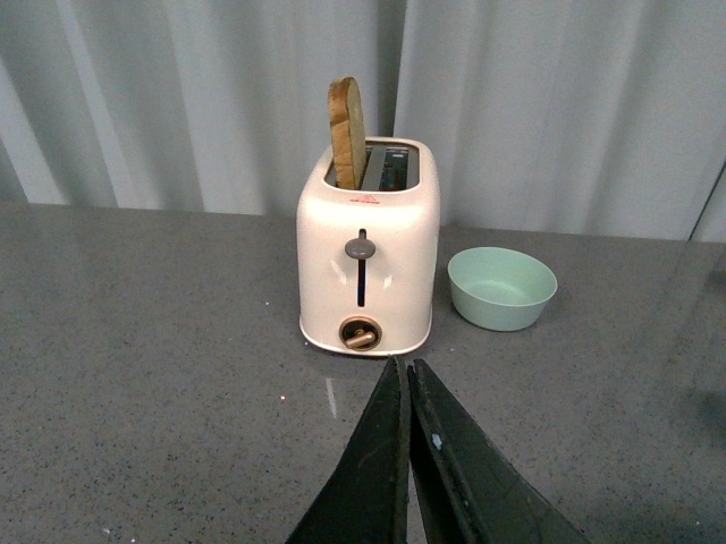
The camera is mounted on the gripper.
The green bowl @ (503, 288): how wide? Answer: 11 cm
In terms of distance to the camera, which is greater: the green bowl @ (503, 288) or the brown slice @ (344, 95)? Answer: the green bowl
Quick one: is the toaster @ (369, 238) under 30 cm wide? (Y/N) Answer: Y
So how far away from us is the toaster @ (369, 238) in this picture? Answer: 36 cm
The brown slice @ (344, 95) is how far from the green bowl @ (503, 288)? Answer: 30 cm
